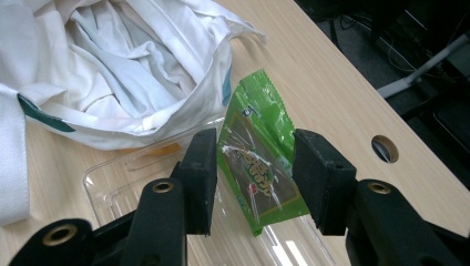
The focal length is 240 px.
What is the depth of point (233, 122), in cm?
20.2
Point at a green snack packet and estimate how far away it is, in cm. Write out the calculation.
Pixel: (255, 145)
Endpoints: (233, 95), (289, 217)
Size in pixels = sqrt((289 - 233)^2 + (217 - 95)^2) = 134 px
True size ≈ 10.6 cm
Distance = focal length * true size / size in pixels = 240 * 10.6 / 134 = 19.0 cm
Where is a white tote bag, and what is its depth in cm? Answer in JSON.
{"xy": [114, 65], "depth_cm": 30.4}
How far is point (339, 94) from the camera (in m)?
0.415
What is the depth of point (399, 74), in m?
1.529
